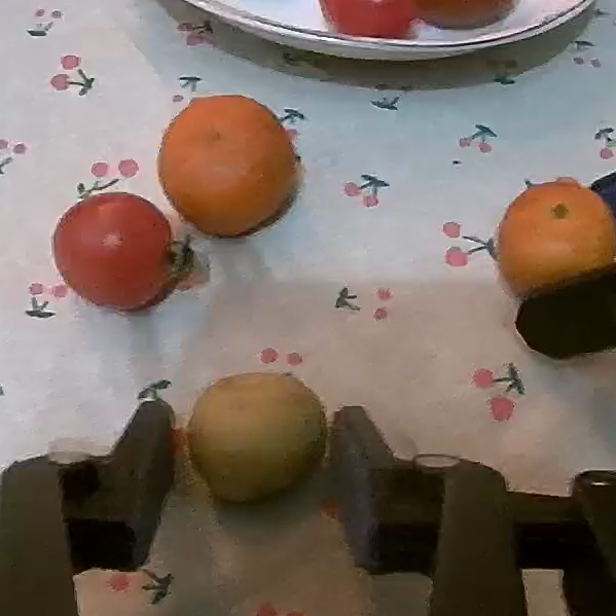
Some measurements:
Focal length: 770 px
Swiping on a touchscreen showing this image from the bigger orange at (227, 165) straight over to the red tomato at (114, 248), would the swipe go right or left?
left
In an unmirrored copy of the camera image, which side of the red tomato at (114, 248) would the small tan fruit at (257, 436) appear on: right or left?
right
